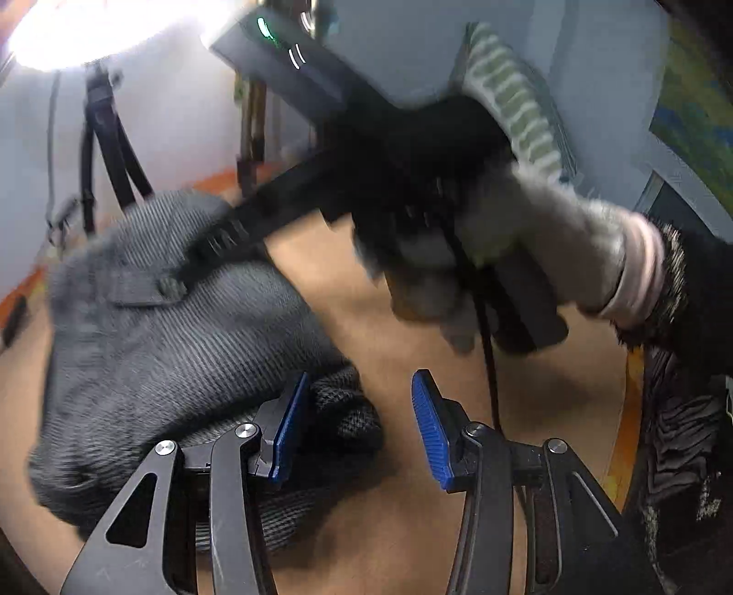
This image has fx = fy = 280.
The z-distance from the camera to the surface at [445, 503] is 12.4 centimetres.
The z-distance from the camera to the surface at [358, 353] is 18.6 centimetres.
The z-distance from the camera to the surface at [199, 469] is 6.0 centimetres.
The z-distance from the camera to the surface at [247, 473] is 6.1 centimetres.
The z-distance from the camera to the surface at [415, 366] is 18.4 centimetres.
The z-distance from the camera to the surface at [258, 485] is 6.1 centimetres.
